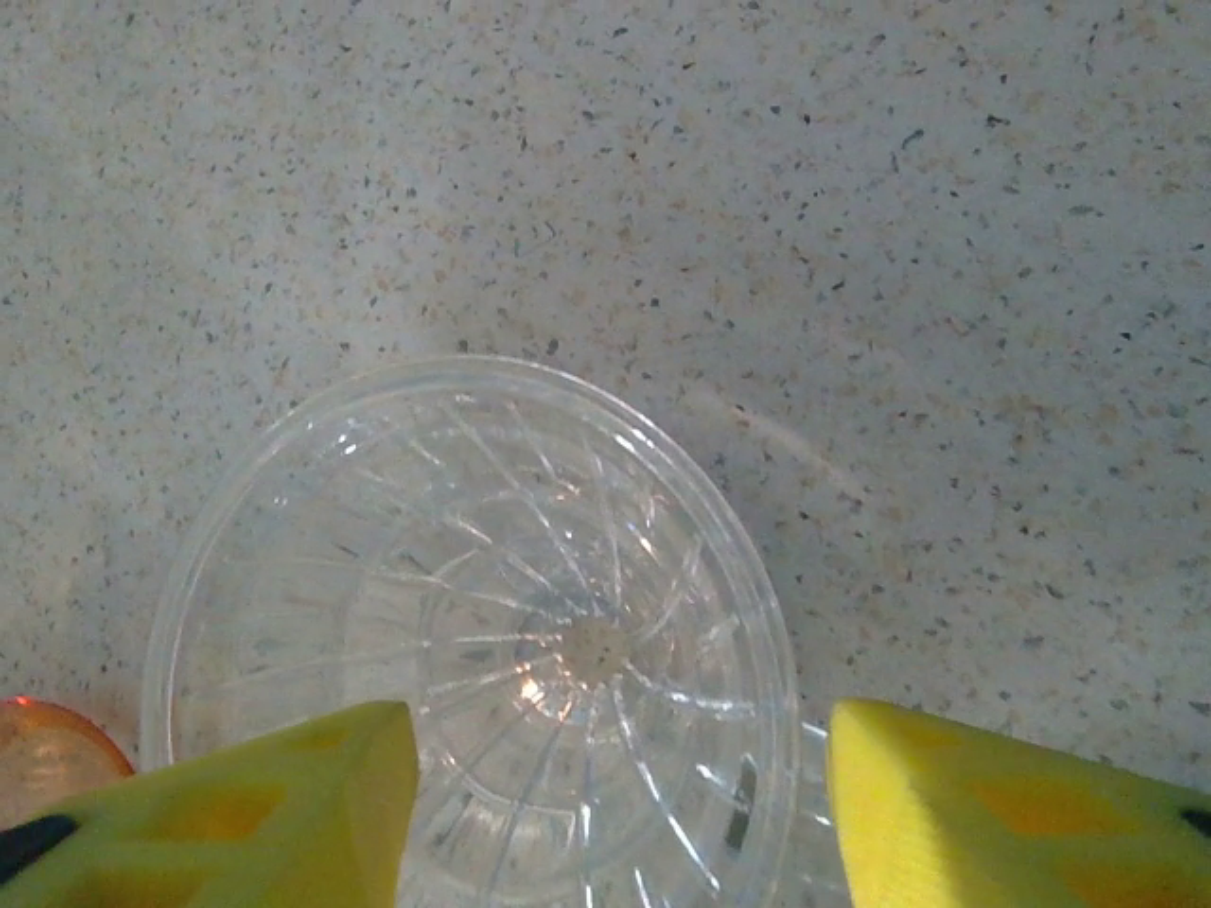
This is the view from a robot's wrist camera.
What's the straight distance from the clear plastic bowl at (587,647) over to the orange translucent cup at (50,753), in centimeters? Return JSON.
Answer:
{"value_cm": 18.2}
